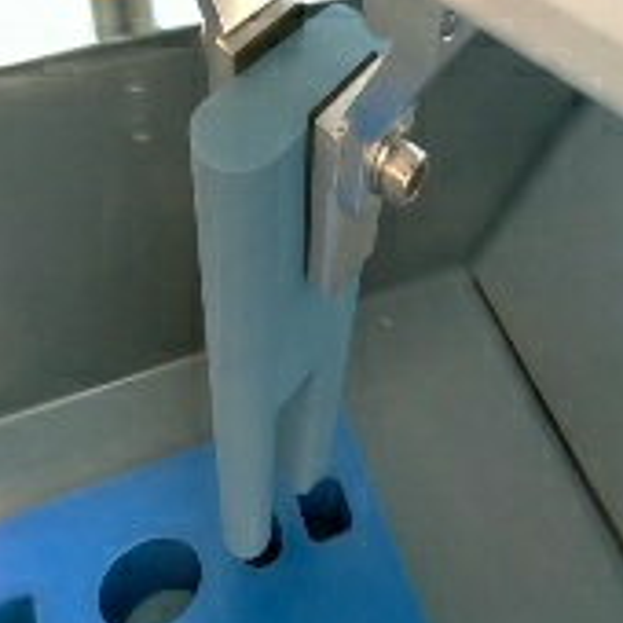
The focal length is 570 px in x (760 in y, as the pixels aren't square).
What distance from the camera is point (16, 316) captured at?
1.019 ft

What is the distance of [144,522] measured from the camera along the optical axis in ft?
0.844

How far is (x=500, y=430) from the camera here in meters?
0.359

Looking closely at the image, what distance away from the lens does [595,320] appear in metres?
0.355

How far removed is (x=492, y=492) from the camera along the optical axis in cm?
33.8

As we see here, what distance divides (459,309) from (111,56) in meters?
0.256

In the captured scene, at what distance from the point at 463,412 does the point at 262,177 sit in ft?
0.917

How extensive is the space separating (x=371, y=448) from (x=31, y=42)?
0.250 meters

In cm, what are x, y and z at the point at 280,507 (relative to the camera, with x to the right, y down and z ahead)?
(-1.5, 7.0, 26.8)

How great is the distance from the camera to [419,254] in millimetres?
404

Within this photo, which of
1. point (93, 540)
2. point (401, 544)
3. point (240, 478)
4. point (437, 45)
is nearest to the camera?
point (437, 45)

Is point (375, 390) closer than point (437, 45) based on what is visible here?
No

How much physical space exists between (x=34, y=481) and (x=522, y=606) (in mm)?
274

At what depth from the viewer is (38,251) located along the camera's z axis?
0.987 feet

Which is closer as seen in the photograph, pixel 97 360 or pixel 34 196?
pixel 34 196

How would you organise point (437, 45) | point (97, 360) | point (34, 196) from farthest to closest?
point (97, 360) → point (34, 196) → point (437, 45)

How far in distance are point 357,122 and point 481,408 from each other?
280 mm

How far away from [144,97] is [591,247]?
27.3cm

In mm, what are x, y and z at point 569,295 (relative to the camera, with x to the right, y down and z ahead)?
(160, -7, 368)

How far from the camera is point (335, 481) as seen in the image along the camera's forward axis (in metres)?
0.280

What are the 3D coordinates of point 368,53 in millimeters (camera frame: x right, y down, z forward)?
(12, -43, 129)

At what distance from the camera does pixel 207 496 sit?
0.877 feet

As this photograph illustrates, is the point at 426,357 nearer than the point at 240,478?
No
